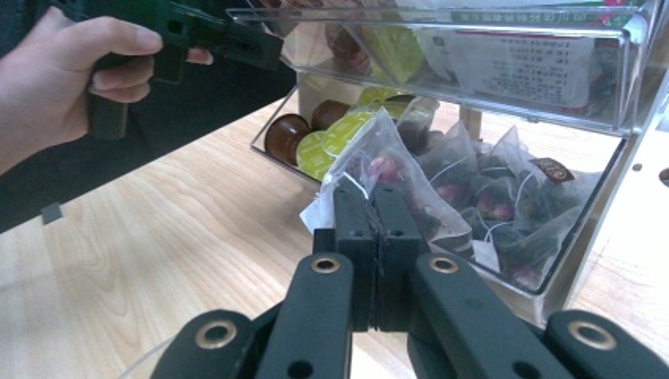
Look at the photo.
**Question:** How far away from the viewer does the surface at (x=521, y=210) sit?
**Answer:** About 193mm

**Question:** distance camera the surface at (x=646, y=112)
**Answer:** About 156mm

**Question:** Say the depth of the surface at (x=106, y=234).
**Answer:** About 379mm

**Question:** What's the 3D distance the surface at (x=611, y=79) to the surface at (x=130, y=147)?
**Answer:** About 1227mm

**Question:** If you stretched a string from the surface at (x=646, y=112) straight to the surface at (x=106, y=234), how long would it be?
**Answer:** About 462mm

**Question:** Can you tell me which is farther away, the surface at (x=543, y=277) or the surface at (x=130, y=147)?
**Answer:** The surface at (x=130, y=147)

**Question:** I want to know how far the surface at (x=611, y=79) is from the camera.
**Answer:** About 143mm

